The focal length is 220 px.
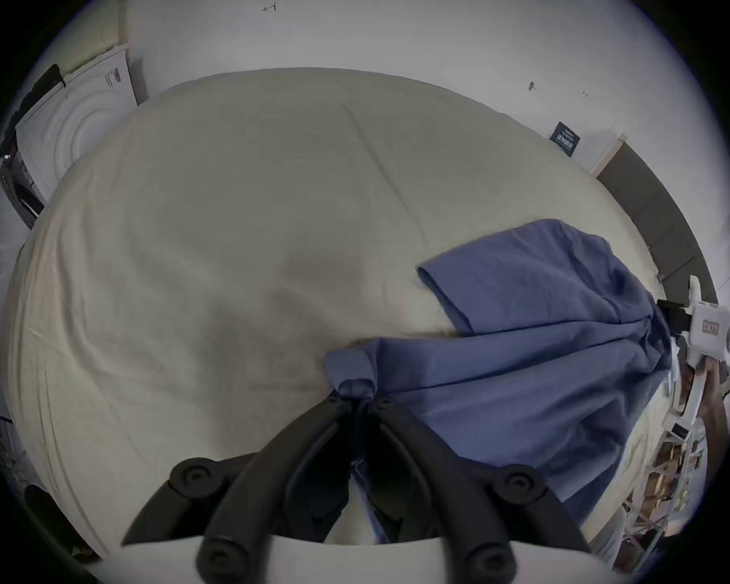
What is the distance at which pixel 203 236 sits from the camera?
12.2 centimetres

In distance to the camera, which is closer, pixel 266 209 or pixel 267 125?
pixel 266 209

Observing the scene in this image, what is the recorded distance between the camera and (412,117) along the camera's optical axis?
264 mm

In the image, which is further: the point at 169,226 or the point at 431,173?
the point at 431,173

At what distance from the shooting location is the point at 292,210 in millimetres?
139

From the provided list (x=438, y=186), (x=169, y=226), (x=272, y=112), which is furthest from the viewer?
(x=272, y=112)

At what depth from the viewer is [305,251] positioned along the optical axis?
12.8cm

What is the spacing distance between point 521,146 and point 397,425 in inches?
22.26

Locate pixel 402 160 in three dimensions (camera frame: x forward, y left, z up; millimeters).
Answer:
(188, -36, 125)

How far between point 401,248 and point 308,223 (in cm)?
6.2

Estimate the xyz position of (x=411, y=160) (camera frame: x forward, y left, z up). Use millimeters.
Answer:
(192, -46, 129)

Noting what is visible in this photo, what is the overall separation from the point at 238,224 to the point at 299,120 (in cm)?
17.7

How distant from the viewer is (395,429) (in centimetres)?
7.0

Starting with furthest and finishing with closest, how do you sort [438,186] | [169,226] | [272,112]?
1. [272,112]
2. [438,186]
3. [169,226]

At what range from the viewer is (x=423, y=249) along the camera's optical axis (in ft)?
0.468

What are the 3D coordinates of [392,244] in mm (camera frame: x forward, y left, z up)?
(139, -18, 30)

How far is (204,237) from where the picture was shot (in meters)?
0.122

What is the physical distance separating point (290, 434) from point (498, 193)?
269 mm

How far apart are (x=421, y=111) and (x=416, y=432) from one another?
43.2 centimetres

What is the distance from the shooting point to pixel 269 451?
0.183ft

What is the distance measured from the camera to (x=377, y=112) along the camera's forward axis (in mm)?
251

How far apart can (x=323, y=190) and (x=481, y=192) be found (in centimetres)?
15.4

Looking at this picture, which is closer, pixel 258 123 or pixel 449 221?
pixel 449 221
